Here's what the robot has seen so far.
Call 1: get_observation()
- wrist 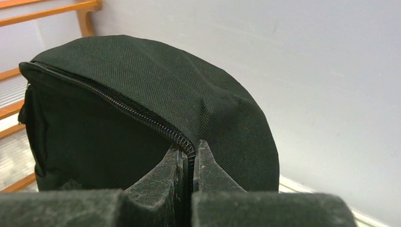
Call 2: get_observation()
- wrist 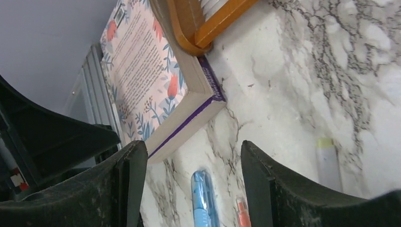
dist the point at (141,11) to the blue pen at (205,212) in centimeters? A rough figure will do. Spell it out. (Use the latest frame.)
twenty-three centimetres

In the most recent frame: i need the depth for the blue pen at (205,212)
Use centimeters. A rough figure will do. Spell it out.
twenty-five centimetres

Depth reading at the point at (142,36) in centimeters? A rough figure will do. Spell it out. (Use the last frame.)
twenty-nine centimetres

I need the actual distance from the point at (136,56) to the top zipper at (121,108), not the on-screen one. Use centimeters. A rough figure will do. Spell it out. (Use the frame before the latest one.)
four centimetres

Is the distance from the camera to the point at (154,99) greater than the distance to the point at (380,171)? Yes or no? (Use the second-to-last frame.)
no

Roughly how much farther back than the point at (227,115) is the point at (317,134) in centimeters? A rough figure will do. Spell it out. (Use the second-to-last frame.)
thirty-one centimetres

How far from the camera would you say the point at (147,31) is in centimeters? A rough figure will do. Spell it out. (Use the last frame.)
twenty-eight centimetres

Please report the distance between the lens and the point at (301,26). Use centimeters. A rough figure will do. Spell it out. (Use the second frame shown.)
twenty centimetres

